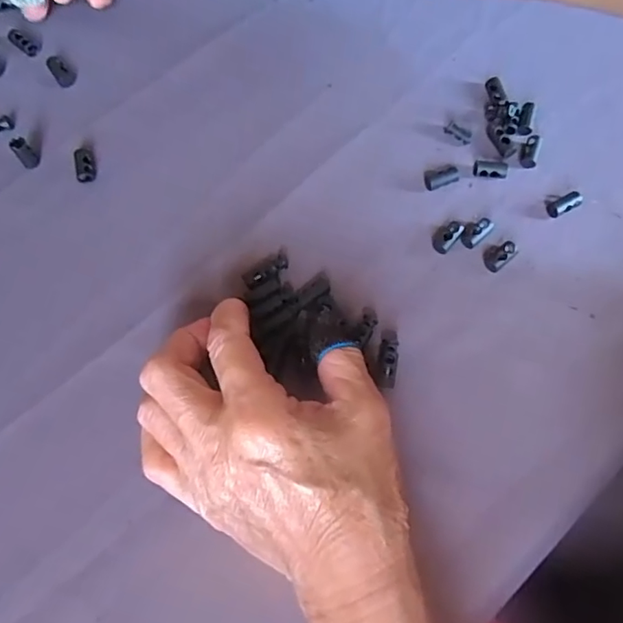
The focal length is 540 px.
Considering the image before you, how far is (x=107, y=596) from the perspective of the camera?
249 millimetres

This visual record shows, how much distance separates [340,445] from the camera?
21.8cm

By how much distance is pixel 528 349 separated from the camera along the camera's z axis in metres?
0.286

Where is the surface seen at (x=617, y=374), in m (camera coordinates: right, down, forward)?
(0.160, 0.033, 0.283)

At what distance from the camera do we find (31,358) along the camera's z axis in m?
0.280

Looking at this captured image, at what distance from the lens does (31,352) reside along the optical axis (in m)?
0.281

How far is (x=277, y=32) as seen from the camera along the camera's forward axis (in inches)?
13.83

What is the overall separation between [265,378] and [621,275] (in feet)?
0.689

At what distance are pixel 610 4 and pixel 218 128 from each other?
0.214 metres

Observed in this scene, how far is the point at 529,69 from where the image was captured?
1.087 feet

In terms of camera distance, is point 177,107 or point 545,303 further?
point 177,107

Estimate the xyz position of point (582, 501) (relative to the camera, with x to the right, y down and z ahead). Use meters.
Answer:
(0.137, 0.096, 0.276)

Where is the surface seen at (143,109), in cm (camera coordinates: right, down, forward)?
(-10.2, -12.3, 33.0)

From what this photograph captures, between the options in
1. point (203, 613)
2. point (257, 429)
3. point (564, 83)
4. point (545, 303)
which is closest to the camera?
point (257, 429)

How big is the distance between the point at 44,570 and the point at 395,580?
16.0 centimetres

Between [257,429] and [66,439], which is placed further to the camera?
[66,439]

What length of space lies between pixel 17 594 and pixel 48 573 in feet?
0.050

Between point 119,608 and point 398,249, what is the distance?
0.223 m

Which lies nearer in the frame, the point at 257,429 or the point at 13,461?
the point at 257,429

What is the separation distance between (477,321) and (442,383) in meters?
0.039

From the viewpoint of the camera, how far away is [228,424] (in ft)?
0.707

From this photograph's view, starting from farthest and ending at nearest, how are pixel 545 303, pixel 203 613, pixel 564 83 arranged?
1. pixel 564 83
2. pixel 545 303
3. pixel 203 613

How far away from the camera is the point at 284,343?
277 millimetres
